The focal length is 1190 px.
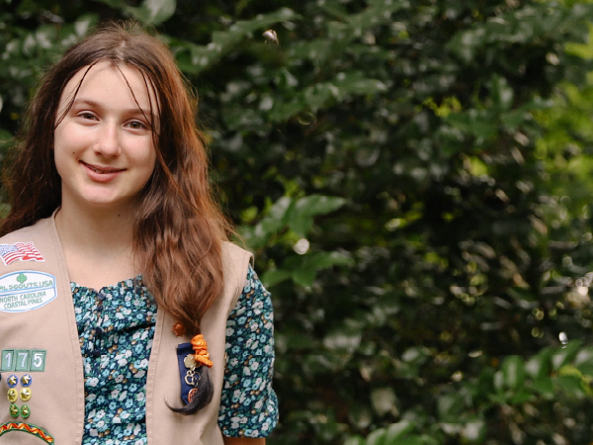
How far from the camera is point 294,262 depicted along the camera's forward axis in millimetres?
2460

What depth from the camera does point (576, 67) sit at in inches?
128

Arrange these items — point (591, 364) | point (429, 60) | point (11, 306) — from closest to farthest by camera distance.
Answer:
point (11, 306), point (591, 364), point (429, 60)

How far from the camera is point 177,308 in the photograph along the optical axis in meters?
1.61

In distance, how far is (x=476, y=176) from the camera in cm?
338

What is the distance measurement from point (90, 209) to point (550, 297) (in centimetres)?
196

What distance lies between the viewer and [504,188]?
338 cm

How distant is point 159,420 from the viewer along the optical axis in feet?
5.32

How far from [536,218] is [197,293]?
1892mm

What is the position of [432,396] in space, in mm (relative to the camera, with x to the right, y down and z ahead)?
(343, 436, 2975)

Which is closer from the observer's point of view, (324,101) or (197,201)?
(197,201)

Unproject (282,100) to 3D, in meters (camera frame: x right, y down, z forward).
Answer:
(-0.03, -0.28, 2.68)

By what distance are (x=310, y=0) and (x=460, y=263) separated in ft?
2.84

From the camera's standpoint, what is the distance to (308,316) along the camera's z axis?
2.79 meters

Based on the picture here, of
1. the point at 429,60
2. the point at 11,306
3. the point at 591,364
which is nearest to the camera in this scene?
the point at 11,306

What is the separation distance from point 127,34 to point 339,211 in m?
1.46

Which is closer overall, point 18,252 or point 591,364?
point 18,252

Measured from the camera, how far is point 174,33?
2.92m

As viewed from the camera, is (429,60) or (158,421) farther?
(429,60)

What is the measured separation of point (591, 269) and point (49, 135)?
198 cm

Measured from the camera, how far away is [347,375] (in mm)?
2902

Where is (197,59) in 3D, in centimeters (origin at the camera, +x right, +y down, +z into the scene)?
(-21, -34, 249)

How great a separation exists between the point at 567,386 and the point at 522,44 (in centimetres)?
103
